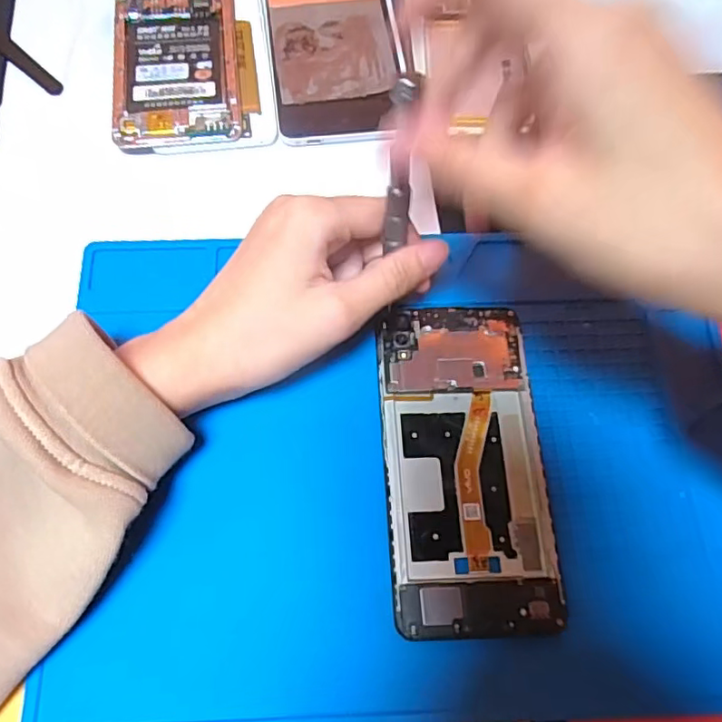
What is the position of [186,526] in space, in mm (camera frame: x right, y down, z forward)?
(-77, 73, 238)

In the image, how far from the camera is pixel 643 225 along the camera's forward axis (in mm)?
159

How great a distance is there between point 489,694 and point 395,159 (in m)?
0.215

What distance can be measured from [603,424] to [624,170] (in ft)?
0.488

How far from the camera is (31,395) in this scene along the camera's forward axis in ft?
0.641

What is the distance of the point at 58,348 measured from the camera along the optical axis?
208 mm

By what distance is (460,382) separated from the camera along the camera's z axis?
0.267m

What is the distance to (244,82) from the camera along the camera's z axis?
1.112ft

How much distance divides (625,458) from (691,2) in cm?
32.6

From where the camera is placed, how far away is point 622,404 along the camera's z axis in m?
0.278

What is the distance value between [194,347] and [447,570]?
0.462ft

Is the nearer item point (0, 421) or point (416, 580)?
point (0, 421)

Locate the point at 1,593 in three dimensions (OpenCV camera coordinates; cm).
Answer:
(-12.9, 8.4, 19.0)

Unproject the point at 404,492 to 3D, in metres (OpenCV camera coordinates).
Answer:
(0.019, 0.059, 0.248)

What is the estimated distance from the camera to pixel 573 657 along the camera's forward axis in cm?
22.5

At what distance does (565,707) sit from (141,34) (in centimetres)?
41.1

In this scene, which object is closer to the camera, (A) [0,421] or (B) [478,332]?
(A) [0,421]

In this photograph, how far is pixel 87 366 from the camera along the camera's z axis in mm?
205

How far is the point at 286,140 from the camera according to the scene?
32.7cm

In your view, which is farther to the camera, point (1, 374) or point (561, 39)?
point (1, 374)

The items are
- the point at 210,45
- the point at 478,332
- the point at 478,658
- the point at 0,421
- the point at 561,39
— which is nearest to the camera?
the point at 561,39

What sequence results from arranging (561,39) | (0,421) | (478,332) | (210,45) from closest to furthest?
(561,39)
(0,421)
(478,332)
(210,45)

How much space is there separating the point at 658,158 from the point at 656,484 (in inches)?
6.47
